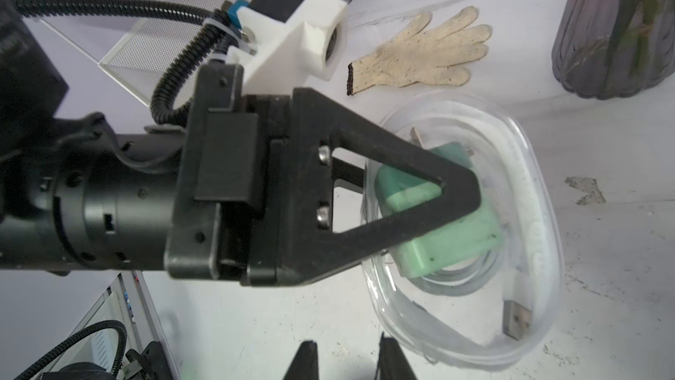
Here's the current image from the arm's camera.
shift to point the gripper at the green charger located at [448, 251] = 41 millimetres right, then 16 millimetres up.
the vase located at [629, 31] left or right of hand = Right.
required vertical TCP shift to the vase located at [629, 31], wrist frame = 94 millimetres up.
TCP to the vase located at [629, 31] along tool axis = 216 millimetres.
